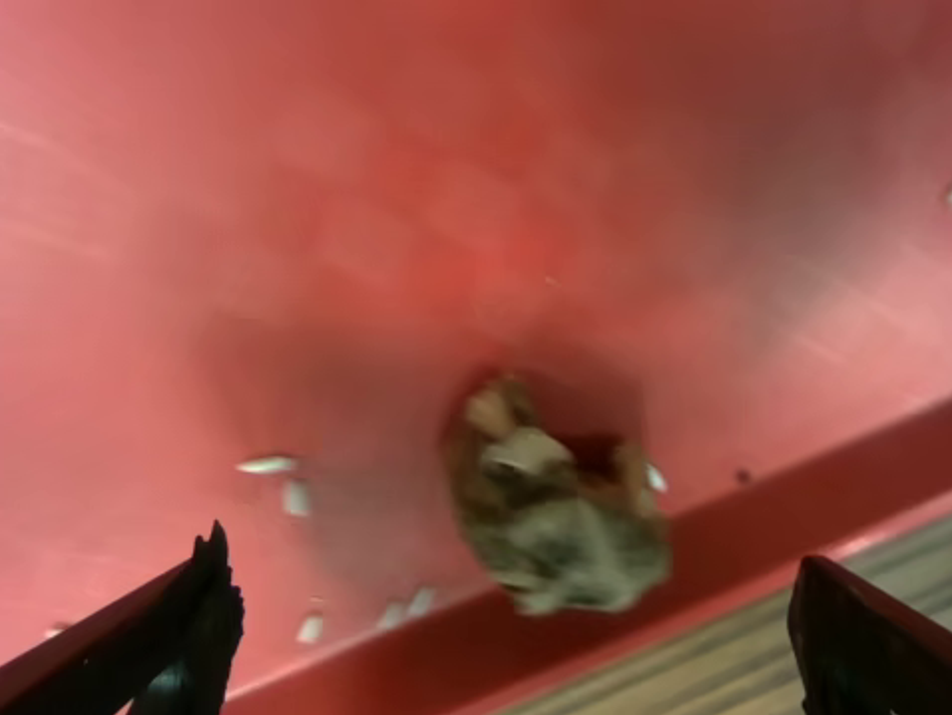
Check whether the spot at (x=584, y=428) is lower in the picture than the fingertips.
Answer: No.
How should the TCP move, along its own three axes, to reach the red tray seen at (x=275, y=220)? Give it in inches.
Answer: Left by 1.4in, up by 1.9in, forward by 1.1in.
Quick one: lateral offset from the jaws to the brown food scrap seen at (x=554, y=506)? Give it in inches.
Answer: Right by 0.3in.
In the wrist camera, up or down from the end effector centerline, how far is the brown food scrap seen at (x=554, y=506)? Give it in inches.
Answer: Up by 0.3in.
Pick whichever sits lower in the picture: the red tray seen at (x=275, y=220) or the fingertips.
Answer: The fingertips.
